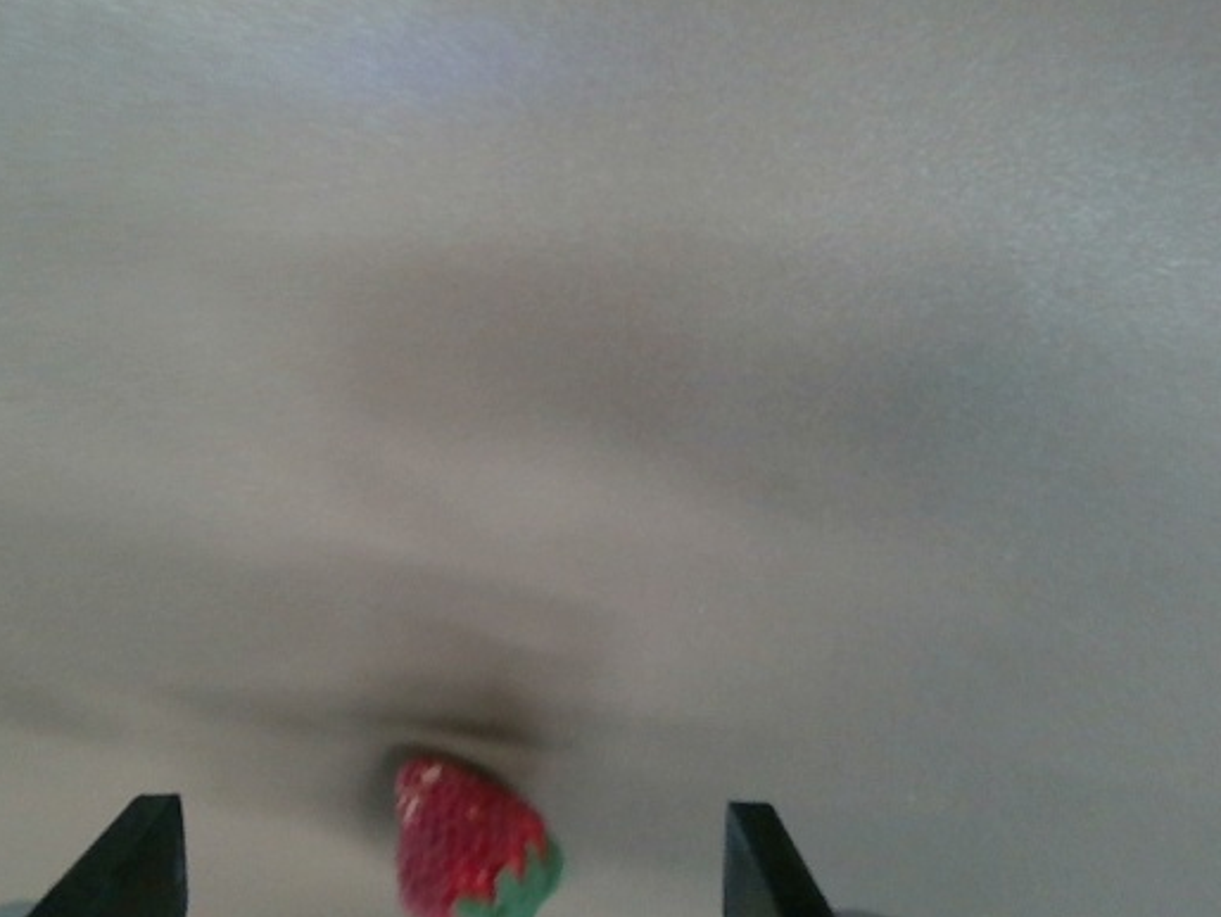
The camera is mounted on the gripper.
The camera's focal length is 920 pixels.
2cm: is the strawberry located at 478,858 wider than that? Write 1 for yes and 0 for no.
1
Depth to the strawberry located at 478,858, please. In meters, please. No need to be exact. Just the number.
0.17
